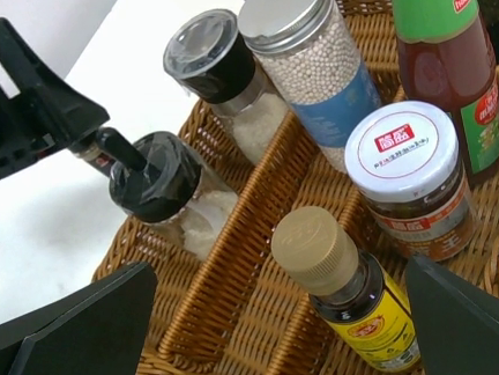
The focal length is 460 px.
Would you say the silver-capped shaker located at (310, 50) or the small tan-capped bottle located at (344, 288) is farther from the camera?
the silver-capped shaker
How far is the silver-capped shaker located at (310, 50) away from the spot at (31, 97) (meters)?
0.213 meters
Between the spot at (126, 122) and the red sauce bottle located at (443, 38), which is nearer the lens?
the red sauce bottle located at (443, 38)
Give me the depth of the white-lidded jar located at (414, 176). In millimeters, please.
226 millimeters
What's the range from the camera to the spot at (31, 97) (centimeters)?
35.2 centimeters
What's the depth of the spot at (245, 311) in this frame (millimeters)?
352 millimeters
